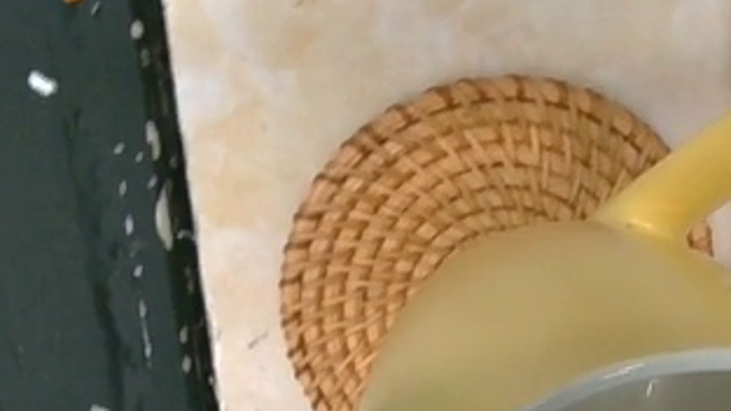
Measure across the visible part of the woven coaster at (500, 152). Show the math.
Real size ~ 9.1 cm
Edges: (287, 343), (574, 86)
Size in pixels = sqrt((574 - 287)**2 + (343 - 86)**2) = 385 px
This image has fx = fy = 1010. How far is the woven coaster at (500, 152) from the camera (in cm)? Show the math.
Depth = focal length * real size / size in pixels = 1010 * 9.1 / 385 = 23.9 cm
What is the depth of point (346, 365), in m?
0.25
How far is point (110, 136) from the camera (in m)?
0.23
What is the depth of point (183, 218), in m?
0.24
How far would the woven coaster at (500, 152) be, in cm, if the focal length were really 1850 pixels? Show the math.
Depth = focal length * real size / size in pixels = 1850 * 9.1 / 385 = 43.7 cm
